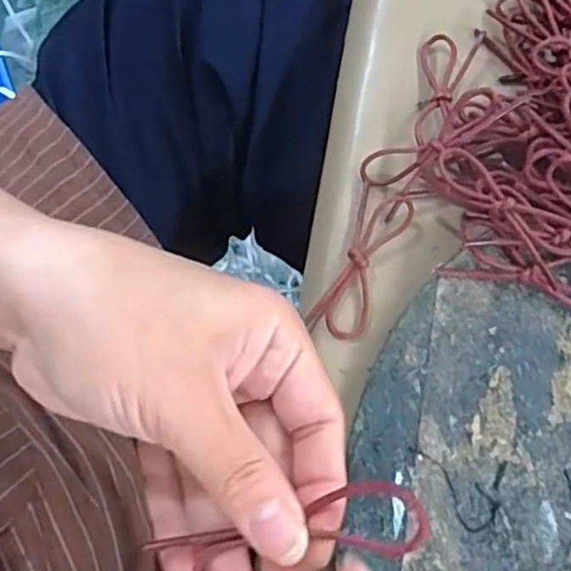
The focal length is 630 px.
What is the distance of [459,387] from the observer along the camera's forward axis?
0.292 m

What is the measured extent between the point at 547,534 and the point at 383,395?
0.294ft

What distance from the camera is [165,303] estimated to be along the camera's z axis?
182 mm

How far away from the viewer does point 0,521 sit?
0.313 metres

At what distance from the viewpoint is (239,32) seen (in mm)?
356

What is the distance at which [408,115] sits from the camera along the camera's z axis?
31.9 centimetres

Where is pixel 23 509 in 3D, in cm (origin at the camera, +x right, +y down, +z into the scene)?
(-12.4, 10.4, 31.7)

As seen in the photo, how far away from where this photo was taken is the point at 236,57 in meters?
0.360

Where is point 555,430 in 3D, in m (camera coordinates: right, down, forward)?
(0.121, 0.063, 0.290)

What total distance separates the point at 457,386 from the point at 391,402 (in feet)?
0.101

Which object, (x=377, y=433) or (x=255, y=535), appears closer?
(x=255, y=535)

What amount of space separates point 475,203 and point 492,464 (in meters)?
0.116

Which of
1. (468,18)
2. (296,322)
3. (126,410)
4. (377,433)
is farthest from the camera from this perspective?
(468,18)

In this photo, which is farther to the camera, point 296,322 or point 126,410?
point 296,322

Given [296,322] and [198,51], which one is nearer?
[296,322]

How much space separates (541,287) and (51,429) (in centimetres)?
26.4

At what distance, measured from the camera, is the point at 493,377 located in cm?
29.3

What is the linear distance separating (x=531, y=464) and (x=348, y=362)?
91mm

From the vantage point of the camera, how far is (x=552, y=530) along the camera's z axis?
285 millimetres

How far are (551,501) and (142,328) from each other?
8.13 inches

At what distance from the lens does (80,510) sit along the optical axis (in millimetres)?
342

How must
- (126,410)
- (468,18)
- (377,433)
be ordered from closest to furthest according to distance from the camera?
(126,410), (377,433), (468,18)

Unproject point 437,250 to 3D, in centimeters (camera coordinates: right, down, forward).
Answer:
(7.6, -1.9, 31.4)
